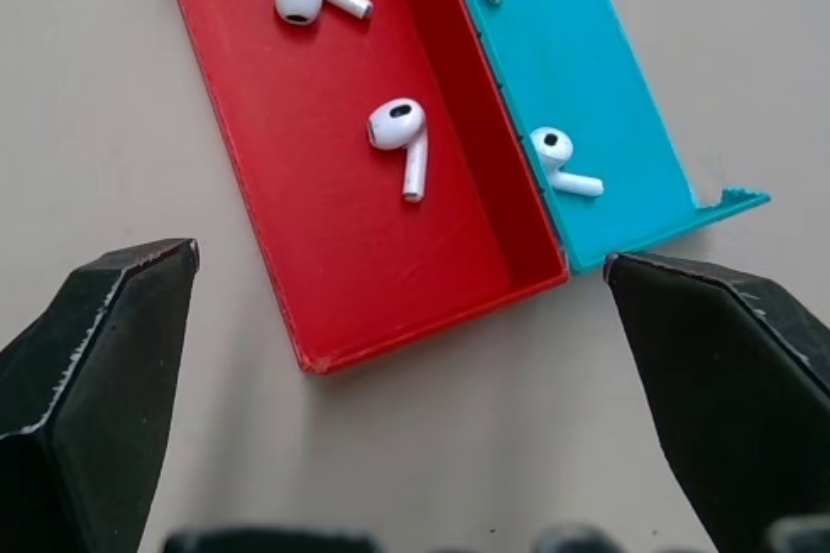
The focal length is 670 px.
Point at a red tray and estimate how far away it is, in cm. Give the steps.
Location: (372, 271)
Edge pixels: (218, 119), (474, 32)
Size in the image = √((474 - 218)² + (119 - 32)²) = 270 px
Physical size ≈ 7.9 cm
Distance from the camera = focal length × physical size / size in the image = 670 × 7.9 / 270 = 19.6 cm
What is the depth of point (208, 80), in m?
0.20
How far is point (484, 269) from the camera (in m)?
0.20
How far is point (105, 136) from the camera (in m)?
0.19
